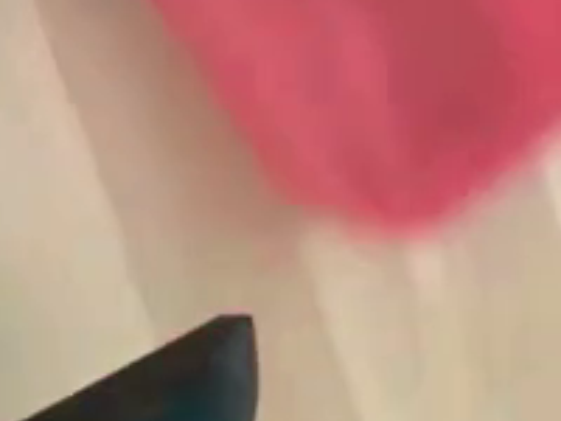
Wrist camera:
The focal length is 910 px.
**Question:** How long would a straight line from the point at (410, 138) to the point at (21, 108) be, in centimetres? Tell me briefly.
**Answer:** Roughly 11.5 centimeters.

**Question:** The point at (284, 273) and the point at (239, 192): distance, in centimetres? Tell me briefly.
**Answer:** About 2.8 centimeters, straight-line.

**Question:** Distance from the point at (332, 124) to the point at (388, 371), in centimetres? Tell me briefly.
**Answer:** About 8.0 centimeters.

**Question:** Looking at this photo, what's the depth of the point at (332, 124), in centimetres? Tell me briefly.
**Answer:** Approximately 29.0 centimeters.

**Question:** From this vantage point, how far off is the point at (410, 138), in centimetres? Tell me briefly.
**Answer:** Close to 29.7 centimeters.

